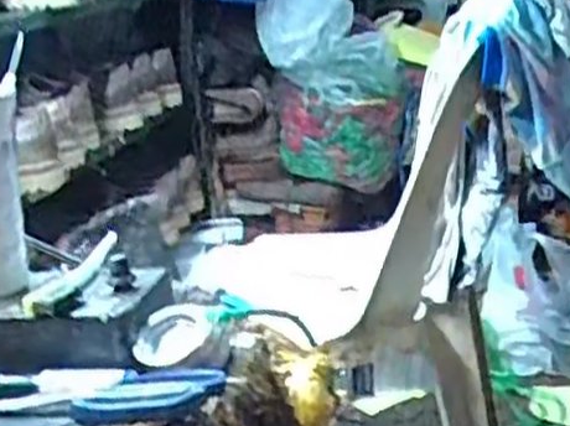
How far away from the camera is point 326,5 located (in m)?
1.854

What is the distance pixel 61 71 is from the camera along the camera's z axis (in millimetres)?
1577

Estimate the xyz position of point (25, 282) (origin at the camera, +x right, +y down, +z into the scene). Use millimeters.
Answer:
(-182, 49, 649)

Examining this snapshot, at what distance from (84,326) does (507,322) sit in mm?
1269

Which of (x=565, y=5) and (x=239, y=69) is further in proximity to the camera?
(x=239, y=69)

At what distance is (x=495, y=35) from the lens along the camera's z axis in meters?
0.899

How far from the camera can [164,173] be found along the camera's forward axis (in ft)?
5.665

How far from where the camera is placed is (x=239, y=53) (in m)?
1.906

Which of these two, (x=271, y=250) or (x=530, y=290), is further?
(x=530, y=290)

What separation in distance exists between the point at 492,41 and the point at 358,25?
3.244 ft

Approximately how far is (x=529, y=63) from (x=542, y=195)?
0.547 feet

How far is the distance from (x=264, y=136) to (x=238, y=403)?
1400 mm

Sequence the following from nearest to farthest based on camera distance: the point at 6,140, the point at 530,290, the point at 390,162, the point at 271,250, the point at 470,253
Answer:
1. the point at 6,140
2. the point at 470,253
3. the point at 271,250
4. the point at 530,290
5. the point at 390,162

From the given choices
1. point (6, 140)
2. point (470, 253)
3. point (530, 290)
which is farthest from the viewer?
point (530, 290)

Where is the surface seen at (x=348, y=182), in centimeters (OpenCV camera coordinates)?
(13.9, -6.6, 196.6)

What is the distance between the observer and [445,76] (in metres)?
1.031

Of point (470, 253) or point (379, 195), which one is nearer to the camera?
point (470, 253)

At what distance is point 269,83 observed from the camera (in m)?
1.904

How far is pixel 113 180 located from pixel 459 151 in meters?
0.699

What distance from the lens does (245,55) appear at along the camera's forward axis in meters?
1.903

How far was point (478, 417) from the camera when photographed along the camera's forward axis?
3.672ft

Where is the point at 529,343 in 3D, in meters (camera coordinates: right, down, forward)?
(0.463, 0.247, 1.683)

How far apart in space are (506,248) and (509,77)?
0.889 meters
